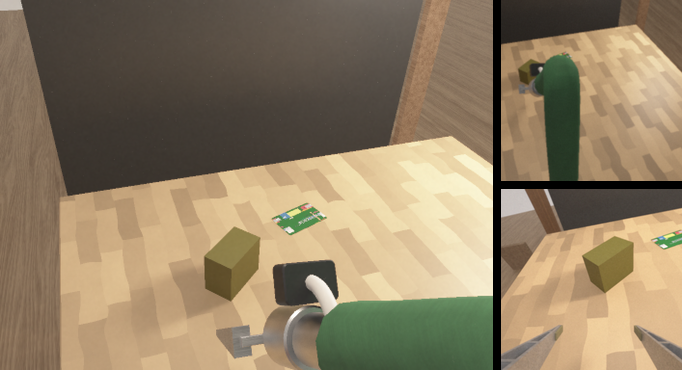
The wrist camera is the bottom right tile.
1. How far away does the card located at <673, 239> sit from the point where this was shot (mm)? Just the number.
290
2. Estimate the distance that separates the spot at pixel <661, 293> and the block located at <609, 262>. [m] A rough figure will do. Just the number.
0.10
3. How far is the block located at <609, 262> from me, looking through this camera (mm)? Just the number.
192
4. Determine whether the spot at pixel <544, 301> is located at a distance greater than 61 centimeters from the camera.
No
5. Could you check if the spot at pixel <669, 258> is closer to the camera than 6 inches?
No
